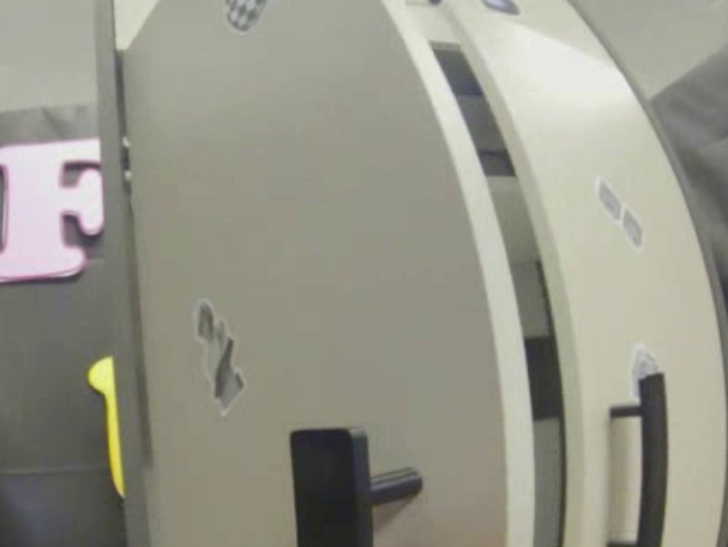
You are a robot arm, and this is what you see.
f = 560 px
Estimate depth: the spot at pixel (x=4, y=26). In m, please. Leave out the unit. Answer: 2.229
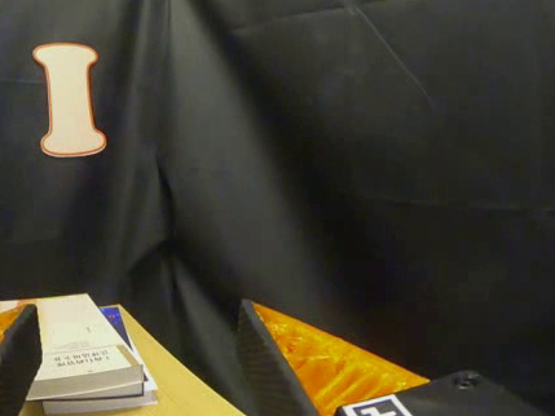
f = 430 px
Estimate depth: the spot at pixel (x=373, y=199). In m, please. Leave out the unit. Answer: 0.750
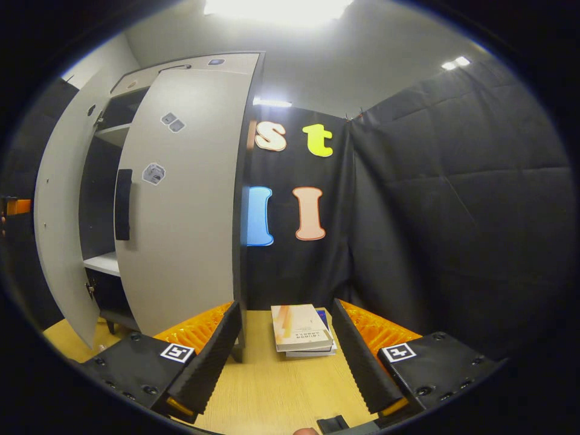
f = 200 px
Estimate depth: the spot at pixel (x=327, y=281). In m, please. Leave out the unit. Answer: 1.030
